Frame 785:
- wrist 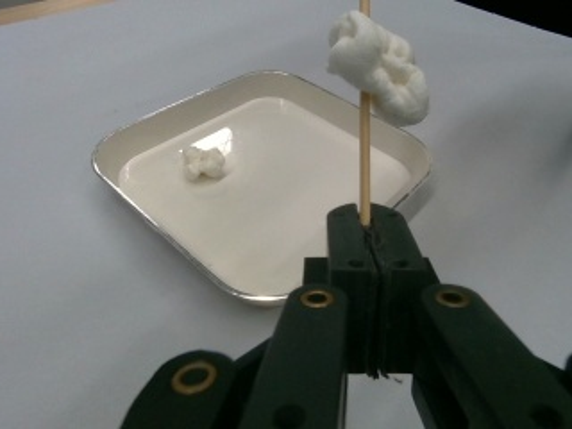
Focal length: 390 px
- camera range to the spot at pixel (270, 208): 215 millimetres
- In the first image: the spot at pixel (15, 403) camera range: 149 millimetres
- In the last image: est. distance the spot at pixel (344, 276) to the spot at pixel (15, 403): 142 millimetres
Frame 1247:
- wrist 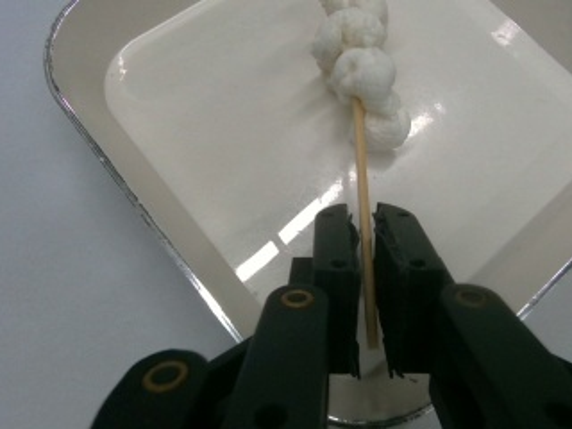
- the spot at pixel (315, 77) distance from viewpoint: 131 millimetres
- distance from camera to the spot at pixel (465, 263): 113 millimetres
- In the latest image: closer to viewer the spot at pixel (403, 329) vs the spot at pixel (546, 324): The spot at pixel (403, 329)
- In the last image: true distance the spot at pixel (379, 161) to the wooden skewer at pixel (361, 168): 26 millimetres
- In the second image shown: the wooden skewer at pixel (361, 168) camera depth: 99 millimetres
